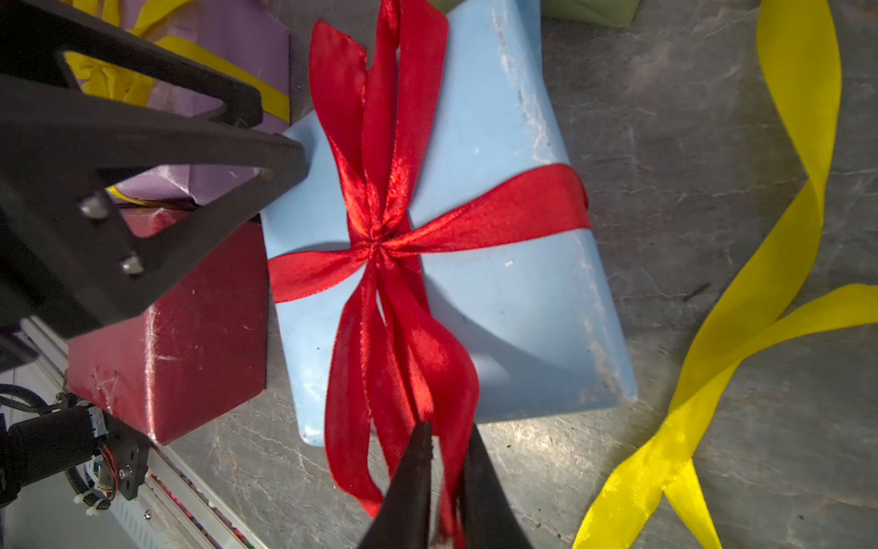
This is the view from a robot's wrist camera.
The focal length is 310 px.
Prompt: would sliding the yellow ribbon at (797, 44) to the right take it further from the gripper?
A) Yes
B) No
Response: A)

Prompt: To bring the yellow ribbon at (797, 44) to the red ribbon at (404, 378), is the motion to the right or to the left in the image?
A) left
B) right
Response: A)

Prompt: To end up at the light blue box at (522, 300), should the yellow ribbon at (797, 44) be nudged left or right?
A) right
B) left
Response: B)

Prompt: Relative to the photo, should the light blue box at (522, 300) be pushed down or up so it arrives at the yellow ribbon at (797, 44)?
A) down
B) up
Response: B)

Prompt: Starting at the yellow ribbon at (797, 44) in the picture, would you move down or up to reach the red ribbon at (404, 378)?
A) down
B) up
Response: A)

